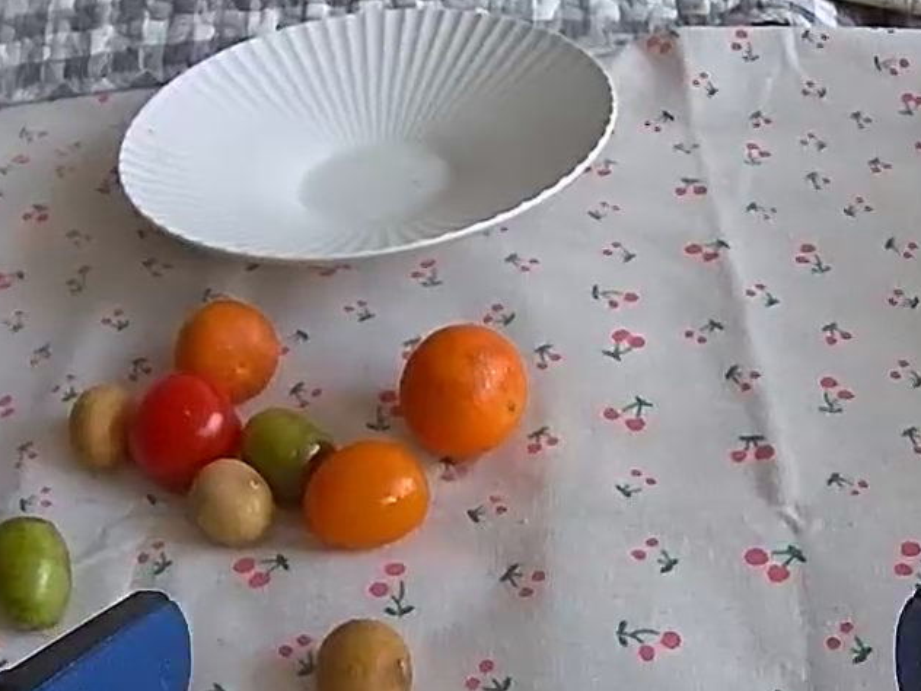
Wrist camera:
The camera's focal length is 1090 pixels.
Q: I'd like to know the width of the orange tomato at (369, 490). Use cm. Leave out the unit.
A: 3.9
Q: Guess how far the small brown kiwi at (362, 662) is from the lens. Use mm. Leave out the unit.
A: 274
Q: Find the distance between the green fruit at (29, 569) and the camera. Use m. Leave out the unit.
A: 0.295
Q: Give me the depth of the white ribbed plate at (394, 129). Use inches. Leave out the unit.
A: 20.1
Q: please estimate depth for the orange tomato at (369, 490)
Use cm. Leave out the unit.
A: 32.0
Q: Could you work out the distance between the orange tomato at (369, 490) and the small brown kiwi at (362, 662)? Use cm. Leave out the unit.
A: 6.1
